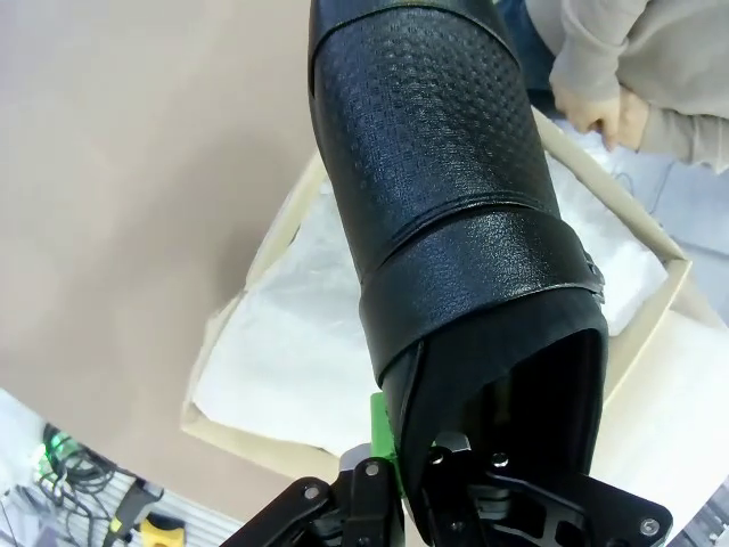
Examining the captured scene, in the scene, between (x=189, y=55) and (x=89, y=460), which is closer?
(x=189, y=55)

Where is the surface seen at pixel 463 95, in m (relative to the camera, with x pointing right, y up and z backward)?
(0.024, 0.054, -0.100)

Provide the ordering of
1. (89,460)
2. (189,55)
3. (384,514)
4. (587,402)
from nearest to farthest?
(384,514) → (587,402) → (189,55) → (89,460)

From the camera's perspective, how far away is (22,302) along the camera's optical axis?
351 mm

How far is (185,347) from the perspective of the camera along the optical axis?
391 mm

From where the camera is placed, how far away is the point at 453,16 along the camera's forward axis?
0.333 ft

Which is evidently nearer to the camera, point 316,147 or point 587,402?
point 587,402

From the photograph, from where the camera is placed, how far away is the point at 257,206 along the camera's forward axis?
356 millimetres

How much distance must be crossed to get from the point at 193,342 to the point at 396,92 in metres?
0.360

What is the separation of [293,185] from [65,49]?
0.962 ft

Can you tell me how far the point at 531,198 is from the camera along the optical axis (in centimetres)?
10.1

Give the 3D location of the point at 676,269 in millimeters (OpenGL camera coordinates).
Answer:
(276, 24, -304)

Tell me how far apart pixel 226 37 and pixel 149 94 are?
87 mm

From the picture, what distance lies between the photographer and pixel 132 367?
1.283 ft

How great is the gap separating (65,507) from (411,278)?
84.1 cm

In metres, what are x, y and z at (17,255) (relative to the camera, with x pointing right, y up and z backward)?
(-0.395, 0.045, -0.335)

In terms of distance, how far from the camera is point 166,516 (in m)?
0.614

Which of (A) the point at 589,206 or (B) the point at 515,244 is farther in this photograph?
(A) the point at 589,206

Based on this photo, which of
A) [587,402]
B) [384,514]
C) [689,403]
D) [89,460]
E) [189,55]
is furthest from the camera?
[89,460]

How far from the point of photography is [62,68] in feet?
0.927

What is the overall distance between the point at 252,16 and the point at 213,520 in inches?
29.47

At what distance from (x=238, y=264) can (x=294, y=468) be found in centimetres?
23.3

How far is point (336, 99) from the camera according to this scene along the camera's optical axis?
0.365 feet
